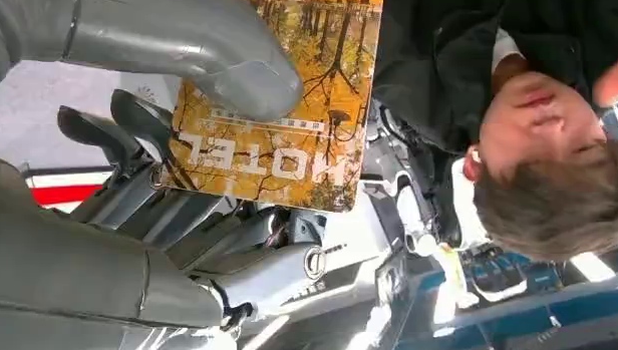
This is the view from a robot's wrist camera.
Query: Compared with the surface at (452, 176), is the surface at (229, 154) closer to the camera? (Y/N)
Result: Y
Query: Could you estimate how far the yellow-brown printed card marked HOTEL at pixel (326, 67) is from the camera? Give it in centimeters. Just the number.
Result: 12.0
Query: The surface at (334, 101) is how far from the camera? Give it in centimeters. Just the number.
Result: 12.0
